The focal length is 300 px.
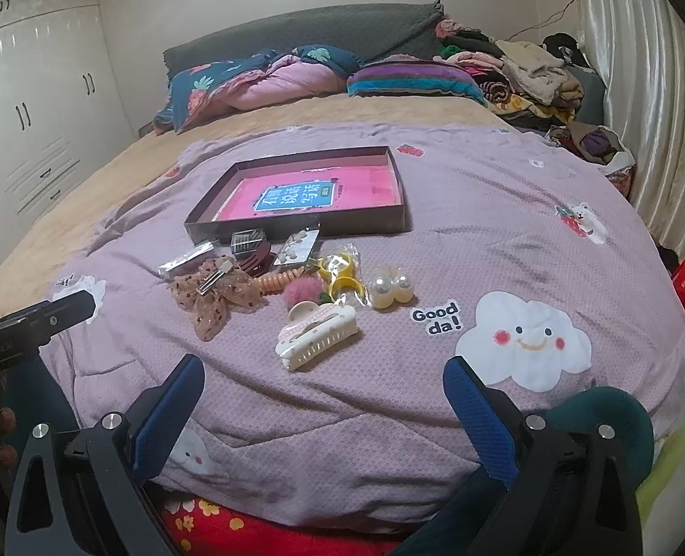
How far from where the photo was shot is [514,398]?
20.2 centimetres

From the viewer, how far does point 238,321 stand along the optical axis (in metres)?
0.282

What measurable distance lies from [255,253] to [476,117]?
0.879 metres

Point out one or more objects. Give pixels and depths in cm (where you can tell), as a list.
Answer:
- yellow rings (341,274)
- box (297,226): 36.3 cm

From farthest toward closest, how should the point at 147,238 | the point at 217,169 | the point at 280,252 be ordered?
the point at 217,169
the point at 147,238
the point at 280,252

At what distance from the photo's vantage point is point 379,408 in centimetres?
21.5

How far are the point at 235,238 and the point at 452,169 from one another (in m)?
0.383

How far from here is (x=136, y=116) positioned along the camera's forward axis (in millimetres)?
2067

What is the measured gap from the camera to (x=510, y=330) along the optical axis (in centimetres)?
24.3

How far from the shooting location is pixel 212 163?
0.624 meters

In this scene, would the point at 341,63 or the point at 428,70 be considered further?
the point at 341,63

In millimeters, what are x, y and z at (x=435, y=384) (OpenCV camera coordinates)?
(76, 86, 221)

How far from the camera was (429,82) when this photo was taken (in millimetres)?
1051

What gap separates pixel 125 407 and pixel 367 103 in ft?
3.850

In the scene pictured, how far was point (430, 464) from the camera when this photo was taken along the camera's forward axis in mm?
195

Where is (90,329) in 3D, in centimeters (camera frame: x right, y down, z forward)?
(-34.2, 7.1, 29.1)

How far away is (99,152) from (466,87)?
283.1 cm

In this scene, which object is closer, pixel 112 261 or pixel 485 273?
pixel 485 273
